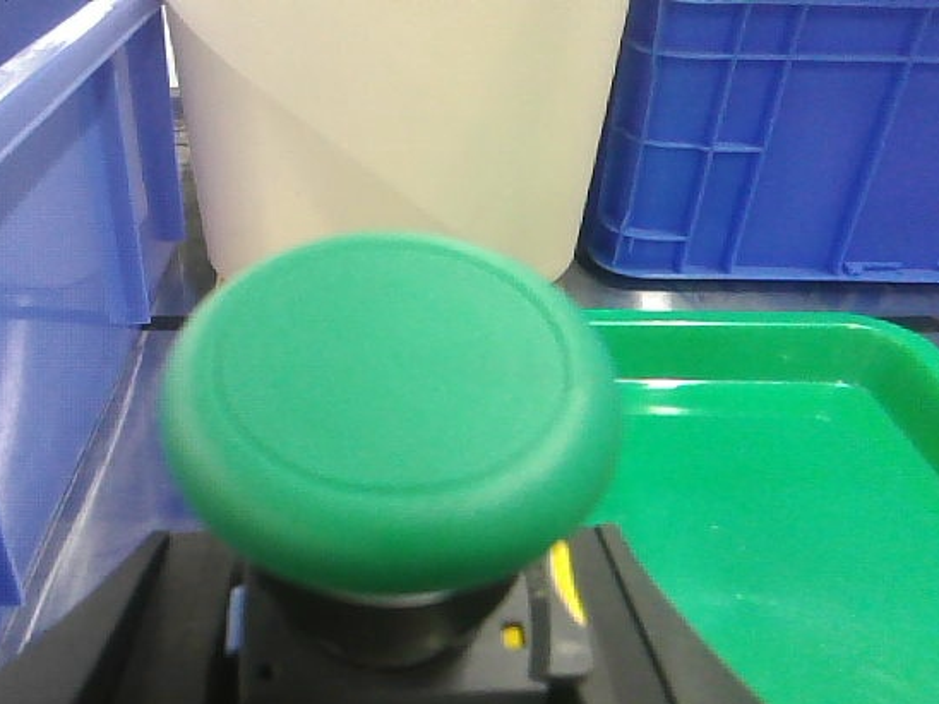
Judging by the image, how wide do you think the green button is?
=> That'd be about 4.0 cm.
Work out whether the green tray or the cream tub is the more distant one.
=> The cream tub is further away.
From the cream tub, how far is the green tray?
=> Looks like 27.7 cm.
